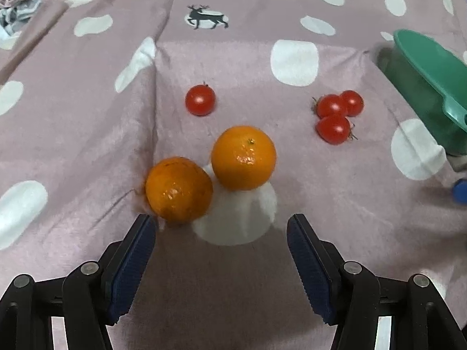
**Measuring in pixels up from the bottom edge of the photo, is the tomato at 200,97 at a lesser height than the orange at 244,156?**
no

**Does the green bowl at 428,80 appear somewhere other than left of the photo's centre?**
yes

